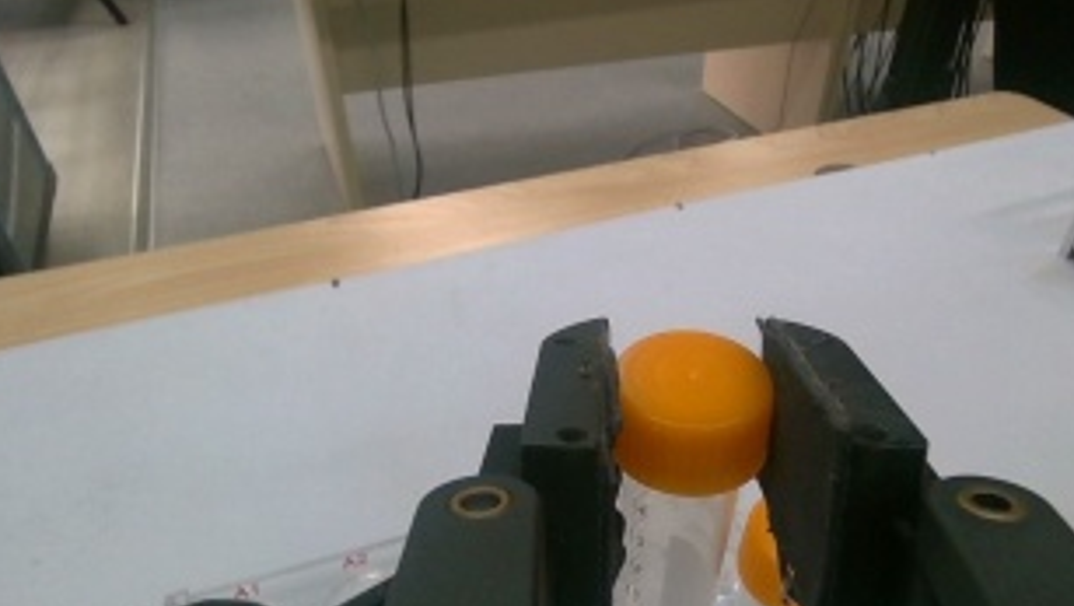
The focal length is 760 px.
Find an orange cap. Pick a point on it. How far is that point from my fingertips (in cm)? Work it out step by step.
Where the fingertips would meet: pixel (675, 388), depth ≈ 11.2 cm
Orange cap: pixel (694, 380), depth ≈ 9.8 cm
Forward = object depth - fingertip depth = 9.8 - 11.2 = -1.4 cm
Right of the fingertips ≈ 0.1 cm
Down from the fingertips ≈ -0.1 cm
Distance = √(forward² + right² + down²) = √((-1.4)² + 0.1² + (-0.1)²) = 1.4 cm
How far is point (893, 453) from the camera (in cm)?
7.5
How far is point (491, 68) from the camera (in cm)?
148.7
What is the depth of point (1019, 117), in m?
0.618
